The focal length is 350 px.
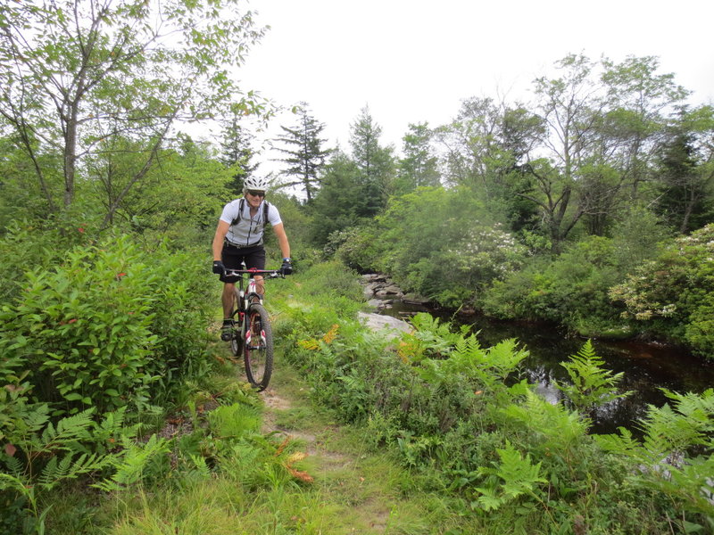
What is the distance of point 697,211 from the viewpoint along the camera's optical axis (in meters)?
19.6

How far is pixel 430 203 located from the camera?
19.3 meters

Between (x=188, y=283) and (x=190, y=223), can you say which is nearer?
(x=188, y=283)

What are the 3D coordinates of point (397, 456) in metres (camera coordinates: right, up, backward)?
(0.32, -1.51, -2.76)

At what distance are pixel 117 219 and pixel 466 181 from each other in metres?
20.5

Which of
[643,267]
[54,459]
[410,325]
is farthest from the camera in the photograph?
[643,267]

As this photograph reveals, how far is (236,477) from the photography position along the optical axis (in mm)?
2262

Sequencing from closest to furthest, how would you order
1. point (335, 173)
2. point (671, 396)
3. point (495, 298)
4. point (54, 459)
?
point (54, 459), point (671, 396), point (495, 298), point (335, 173)

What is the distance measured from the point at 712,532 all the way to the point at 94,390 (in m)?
3.48

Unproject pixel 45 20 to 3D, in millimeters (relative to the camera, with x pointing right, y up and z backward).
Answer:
(-3339, 2651, -3719)

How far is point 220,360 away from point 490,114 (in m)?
24.8

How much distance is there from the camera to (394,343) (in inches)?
167

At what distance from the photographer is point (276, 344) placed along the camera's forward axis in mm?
5289

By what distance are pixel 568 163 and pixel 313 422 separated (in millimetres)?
22278

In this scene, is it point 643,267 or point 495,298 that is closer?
point 643,267

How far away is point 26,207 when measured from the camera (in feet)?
12.5

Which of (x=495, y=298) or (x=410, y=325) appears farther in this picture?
(x=495, y=298)

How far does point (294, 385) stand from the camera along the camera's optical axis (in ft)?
13.4

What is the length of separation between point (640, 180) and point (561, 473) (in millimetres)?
22912

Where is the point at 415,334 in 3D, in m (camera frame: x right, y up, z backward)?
(0.63, -0.73, -3.77)

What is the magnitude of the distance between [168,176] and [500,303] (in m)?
12.5

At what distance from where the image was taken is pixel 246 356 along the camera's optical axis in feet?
13.0

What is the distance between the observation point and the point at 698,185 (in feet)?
62.5
